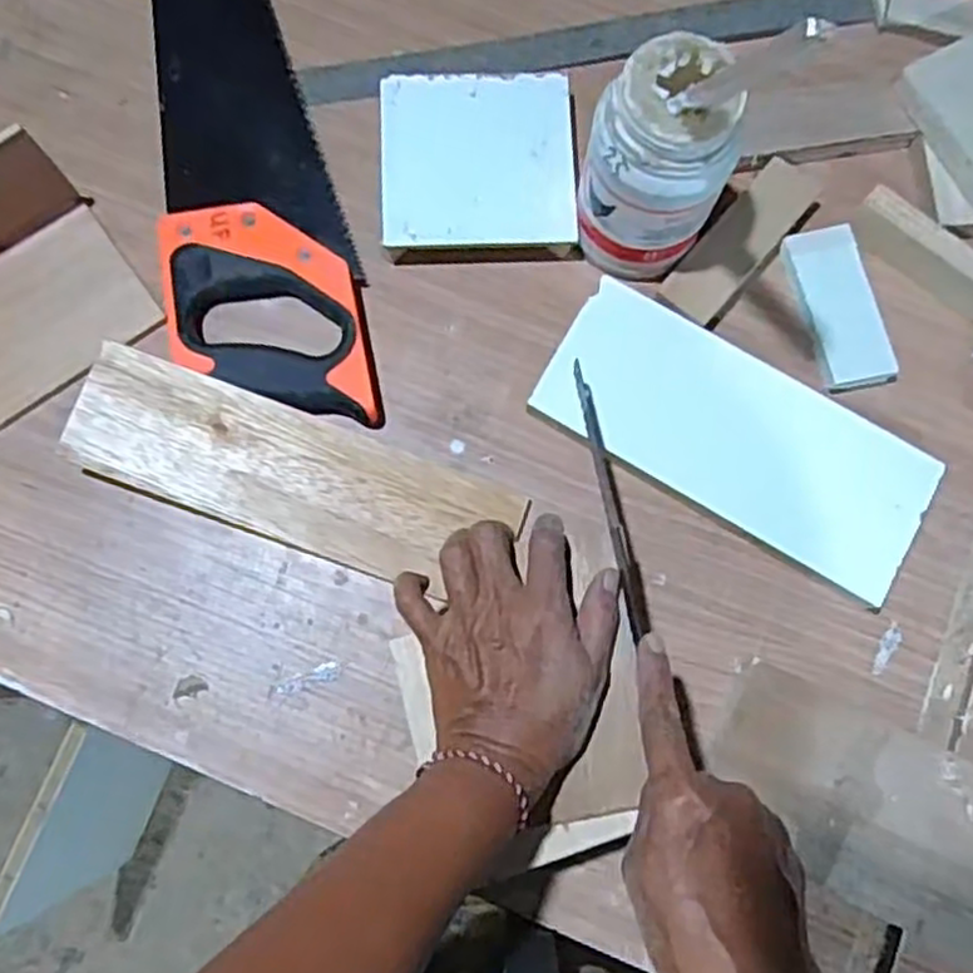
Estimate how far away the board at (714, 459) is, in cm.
50.3
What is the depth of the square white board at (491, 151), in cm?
54.0
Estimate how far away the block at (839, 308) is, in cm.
52.5
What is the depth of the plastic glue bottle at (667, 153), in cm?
47.0
